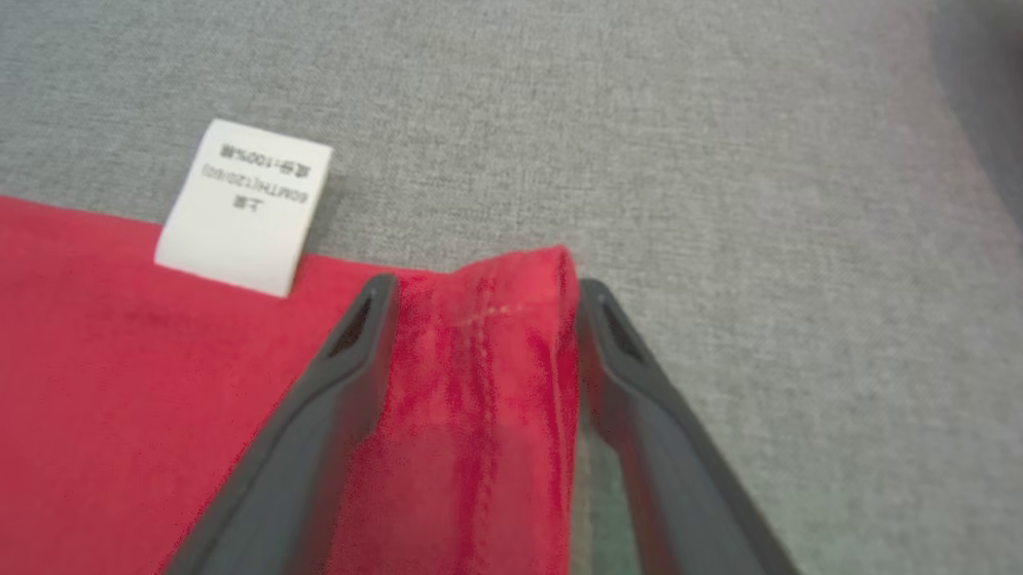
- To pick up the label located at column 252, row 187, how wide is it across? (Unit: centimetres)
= 2.5
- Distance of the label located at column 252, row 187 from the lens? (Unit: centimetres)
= 9.6
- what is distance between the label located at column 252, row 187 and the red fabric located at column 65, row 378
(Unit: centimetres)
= 4.8
